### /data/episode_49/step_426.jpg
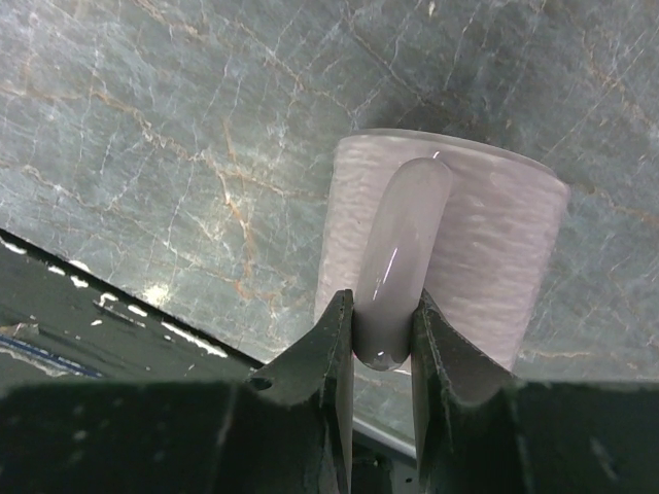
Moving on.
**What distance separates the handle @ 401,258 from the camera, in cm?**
The depth is 12.4 cm.

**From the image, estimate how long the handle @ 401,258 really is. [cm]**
It's about 6.2 cm long.

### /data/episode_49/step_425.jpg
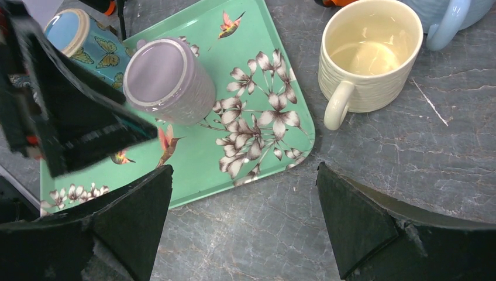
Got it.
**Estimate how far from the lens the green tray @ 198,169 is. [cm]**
Estimated at 35.6 cm.

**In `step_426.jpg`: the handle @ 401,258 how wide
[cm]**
1.8 cm

